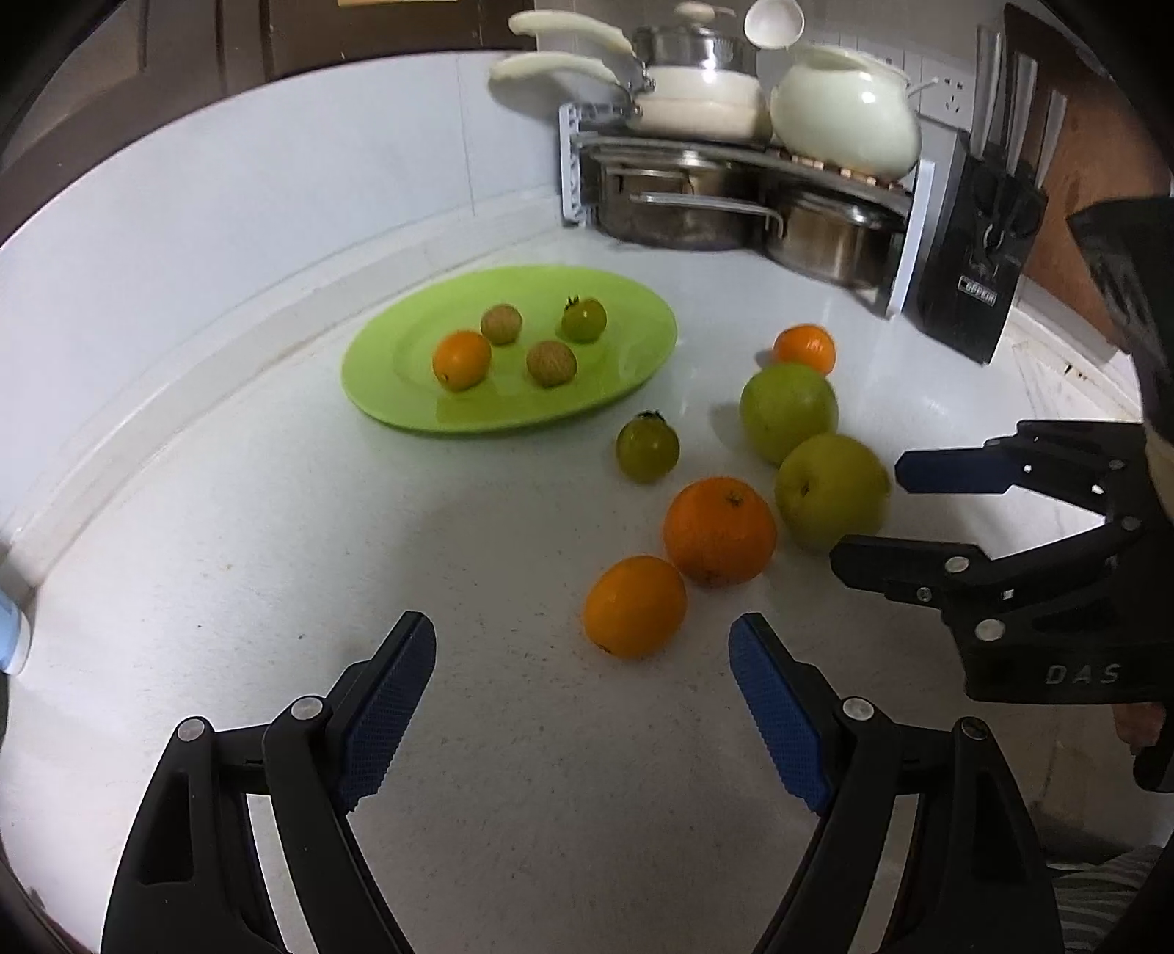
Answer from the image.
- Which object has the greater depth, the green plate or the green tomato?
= green tomato
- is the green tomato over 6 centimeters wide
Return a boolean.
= false
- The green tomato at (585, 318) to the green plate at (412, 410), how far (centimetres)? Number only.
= 12.1
